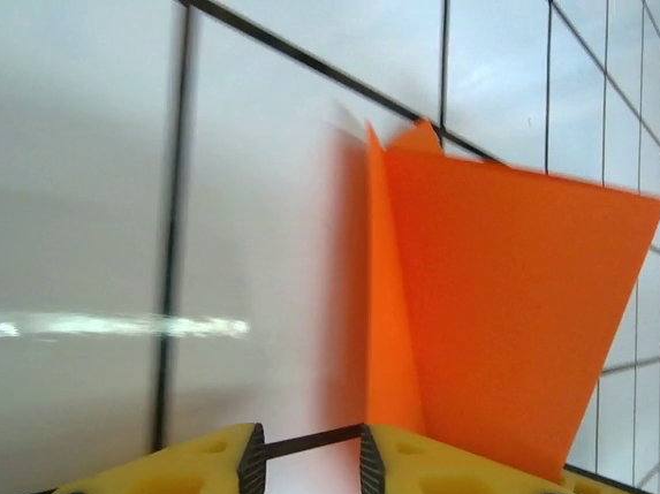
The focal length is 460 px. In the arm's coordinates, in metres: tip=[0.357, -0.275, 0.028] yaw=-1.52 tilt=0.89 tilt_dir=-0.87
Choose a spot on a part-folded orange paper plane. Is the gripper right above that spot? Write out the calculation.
Part-folded orange paper plane: at (505, 267)
Spot straight below the gripper: (255, 425)
Error right in the image ~ 0.060 m
Error up in the image ~ 0.039 m
Image right, in the arm's axes = (cos(yaw), sin(yaw)) = (cos(-1.52), sin(-1.52)) = (0.051, -0.999)
Image up, in the arm's axes = (-sin(yaw), cos(yaw)) = (0.999, 0.051)
Move = error right * image right + error up * image up = 0.060 * (0.051, -0.999) + 0.039 * (0.999, 0.051) = (0.042, -0.058) m
Target = tip + move = (0.357, -0.275) + (0.042, -0.058) = (0.399, -0.333) m
Distance to move = sqrt(0.042**2 + (-0.058)**2) = 0.072 m
Lined up (within 0.02 m)? 0.072 >= 0.02, so no
